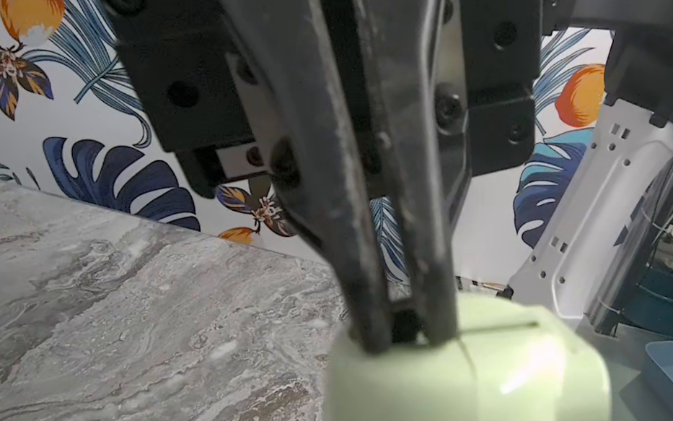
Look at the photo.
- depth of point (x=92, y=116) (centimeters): 77.5
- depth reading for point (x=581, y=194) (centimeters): 40.0
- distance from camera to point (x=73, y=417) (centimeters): 43.5
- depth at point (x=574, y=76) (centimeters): 62.1
